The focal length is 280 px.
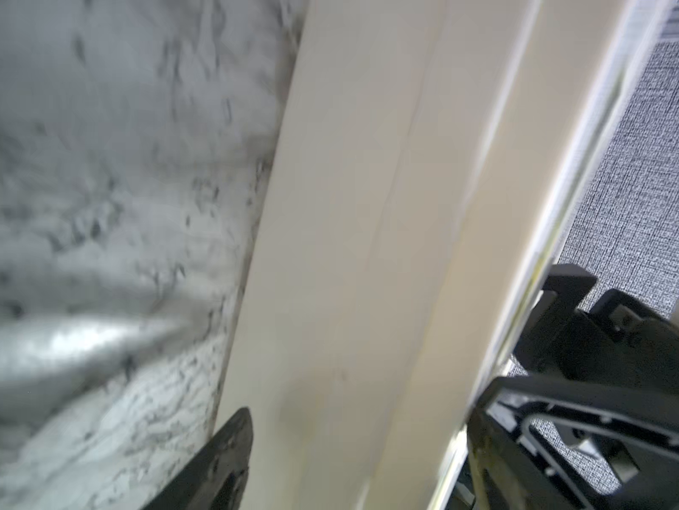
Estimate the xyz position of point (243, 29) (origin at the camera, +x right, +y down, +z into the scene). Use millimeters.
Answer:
(-27, -60, 84)

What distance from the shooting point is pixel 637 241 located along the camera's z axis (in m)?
0.55

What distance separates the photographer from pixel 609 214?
1.880 ft

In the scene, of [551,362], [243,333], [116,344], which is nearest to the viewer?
[116,344]

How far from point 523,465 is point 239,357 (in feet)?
0.32

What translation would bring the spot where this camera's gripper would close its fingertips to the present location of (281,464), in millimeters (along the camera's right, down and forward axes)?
(-25, 19, 9)

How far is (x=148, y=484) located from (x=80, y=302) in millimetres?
78

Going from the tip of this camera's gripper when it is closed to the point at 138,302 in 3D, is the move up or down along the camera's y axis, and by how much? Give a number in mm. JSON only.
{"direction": "up", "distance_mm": 39}

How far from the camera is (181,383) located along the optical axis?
0.351ft

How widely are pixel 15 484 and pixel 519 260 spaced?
14.2 cm

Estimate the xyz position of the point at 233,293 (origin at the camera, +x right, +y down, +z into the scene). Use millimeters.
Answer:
(-40, 14, 111)

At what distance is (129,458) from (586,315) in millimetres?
223

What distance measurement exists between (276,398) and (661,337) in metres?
0.17

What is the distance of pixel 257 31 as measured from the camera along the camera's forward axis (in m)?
0.09

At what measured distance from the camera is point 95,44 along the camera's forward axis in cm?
6.4

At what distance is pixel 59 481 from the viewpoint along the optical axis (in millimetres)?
87

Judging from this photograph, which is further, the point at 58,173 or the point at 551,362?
the point at 551,362

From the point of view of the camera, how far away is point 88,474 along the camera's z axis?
0.09m

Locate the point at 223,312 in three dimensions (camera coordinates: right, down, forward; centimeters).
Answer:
(-4.4, 2.1, 11.1)

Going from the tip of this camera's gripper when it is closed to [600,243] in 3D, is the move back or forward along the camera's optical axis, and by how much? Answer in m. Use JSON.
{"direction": "forward", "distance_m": 0.490}

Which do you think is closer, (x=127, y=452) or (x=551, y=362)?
(x=127, y=452)

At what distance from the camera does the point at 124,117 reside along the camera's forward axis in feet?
0.23

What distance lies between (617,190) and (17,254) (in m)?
0.82

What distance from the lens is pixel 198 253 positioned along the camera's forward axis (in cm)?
9.6

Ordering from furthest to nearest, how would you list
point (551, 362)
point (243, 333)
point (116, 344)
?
point (551, 362), point (243, 333), point (116, 344)

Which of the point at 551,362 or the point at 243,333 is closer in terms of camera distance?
the point at 243,333

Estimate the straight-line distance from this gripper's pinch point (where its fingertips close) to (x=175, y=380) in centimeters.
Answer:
6.5
